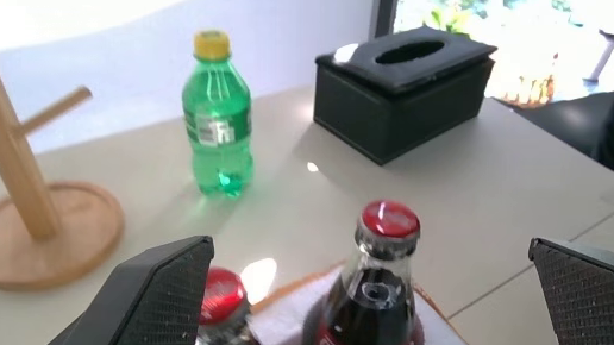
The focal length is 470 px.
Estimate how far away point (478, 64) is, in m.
0.628
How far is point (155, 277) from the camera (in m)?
0.075
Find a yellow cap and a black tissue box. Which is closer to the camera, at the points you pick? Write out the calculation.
Yellow cap: pixel (212, 45), depth ≈ 42.4 cm
Black tissue box: pixel (403, 91), depth ≈ 53.1 cm
Depths: 42.4 < 53.1
Closer: yellow cap
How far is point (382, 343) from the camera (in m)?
0.239
